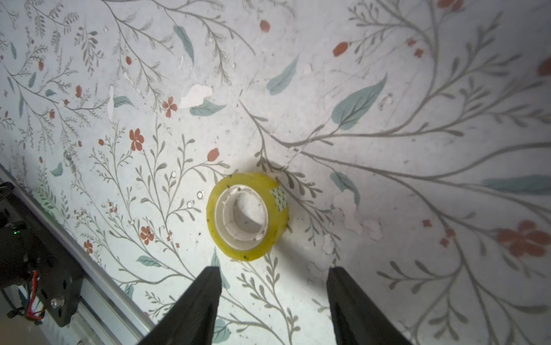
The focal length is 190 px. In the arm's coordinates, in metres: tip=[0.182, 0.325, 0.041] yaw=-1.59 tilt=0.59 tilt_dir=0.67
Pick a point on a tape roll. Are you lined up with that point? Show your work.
Tape roll: pixel (245, 241)
Going straight down, the gripper lands at: (291, 255)
Gap right in the picture ≈ -0.024 m
Gap up in the picture ≈ 0.010 m
Picture right, in the arm's axes = (cos(yaw), sin(yaw)) = (cos(-1.59), sin(-1.59)) = (-0.019, -1.000)
Picture up, in the arm's axes = (-sin(yaw), cos(yaw)) = (1.000, -0.019)
Move = gap right × picture right + gap up × picture up = -0.024 × (-0.019, -1.000) + 0.010 × (1.000, -0.019) = (0.010, 0.024) m
Target = tip + move = (0.182, 0.325) + (0.010, 0.024) = (0.192, 0.349) m
Distance to move = √(0.010² + 0.024²) = 0.026 m
Lined up (within 0.02 m)? 0.026 ≥ 0.02, so no
